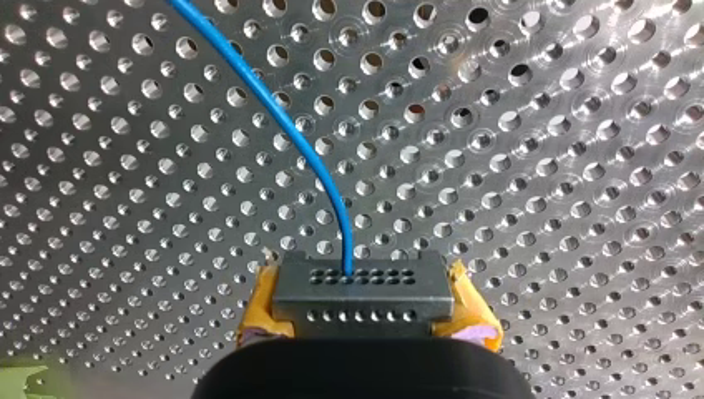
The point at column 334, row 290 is 0.123m above the table.
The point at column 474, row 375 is 0.154m above the table.
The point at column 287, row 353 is 0.154m above the table.
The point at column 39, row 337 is 0.000m above the table.
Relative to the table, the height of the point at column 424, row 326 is 0.126m.
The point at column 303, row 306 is 0.128m above the table.
